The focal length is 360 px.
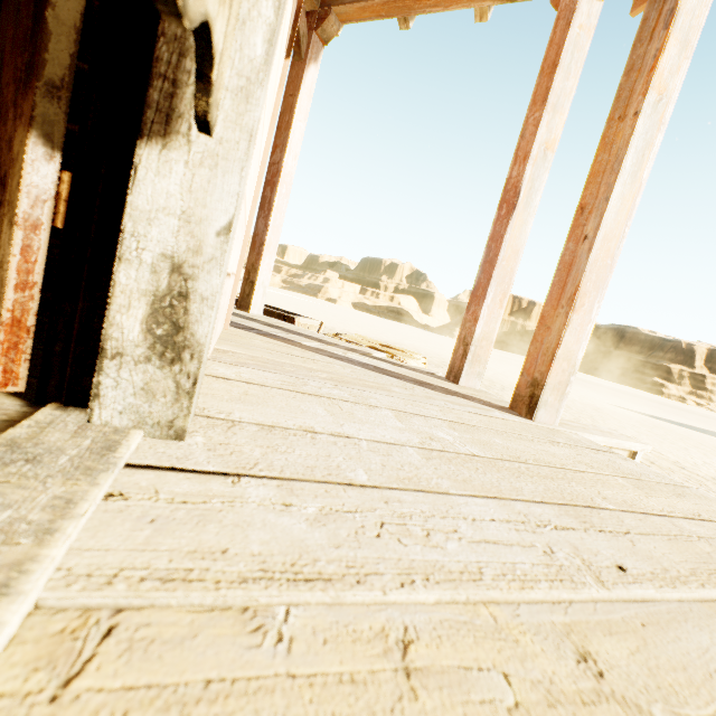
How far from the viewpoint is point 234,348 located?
5.03 feet

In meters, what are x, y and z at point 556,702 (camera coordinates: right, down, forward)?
(0.19, 0.32, 0.33)

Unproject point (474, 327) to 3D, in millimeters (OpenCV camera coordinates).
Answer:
(766, -202, 2346)

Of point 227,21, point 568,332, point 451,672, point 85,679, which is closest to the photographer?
point 85,679

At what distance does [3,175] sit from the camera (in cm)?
67

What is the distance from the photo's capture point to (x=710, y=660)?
450mm

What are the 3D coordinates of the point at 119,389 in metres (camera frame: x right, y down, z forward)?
(-0.38, 0.05, 0.57)

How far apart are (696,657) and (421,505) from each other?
1.25 ft

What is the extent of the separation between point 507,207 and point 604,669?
7.93 ft

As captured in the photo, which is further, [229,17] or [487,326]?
[487,326]

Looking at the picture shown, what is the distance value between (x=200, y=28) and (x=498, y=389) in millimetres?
7089

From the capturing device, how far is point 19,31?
66cm

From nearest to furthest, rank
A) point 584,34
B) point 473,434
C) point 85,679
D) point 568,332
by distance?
1. point 85,679
2. point 473,434
3. point 568,332
4. point 584,34

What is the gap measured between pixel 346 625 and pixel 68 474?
14.6 inches

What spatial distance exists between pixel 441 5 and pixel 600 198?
2.17 m

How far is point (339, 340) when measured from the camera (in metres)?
3.16

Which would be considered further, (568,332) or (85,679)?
(568,332)

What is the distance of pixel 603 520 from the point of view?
79 centimetres

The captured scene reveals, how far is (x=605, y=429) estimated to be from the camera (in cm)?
214

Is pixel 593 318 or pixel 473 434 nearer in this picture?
pixel 473 434

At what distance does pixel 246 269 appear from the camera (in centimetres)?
337

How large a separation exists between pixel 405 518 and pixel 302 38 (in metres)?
3.84

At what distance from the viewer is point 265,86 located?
590mm
